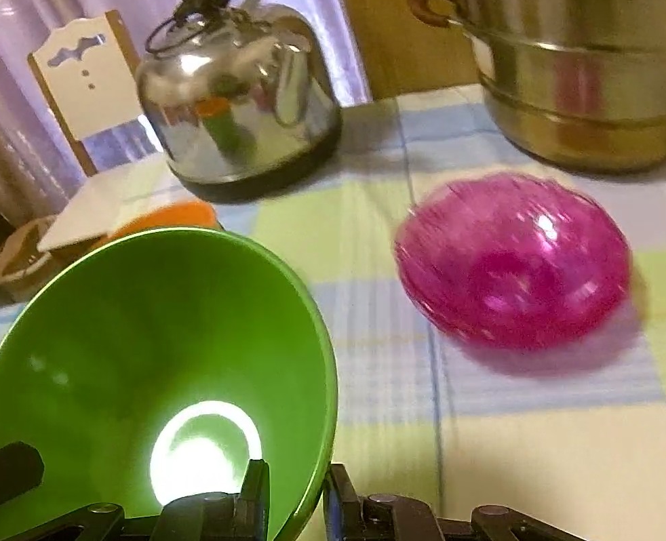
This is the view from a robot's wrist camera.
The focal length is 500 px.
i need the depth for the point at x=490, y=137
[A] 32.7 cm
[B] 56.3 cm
[B] 56.3 cm
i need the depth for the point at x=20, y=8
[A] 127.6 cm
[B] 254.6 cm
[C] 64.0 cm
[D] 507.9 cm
[A] 127.6 cm
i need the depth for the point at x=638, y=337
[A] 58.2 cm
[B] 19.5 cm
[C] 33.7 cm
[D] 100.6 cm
[C] 33.7 cm
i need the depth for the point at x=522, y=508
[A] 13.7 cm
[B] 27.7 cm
[B] 27.7 cm
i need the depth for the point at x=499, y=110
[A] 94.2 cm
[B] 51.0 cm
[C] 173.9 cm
[B] 51.0 cm
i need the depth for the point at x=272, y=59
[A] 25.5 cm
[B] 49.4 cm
[B] 49.4 cm
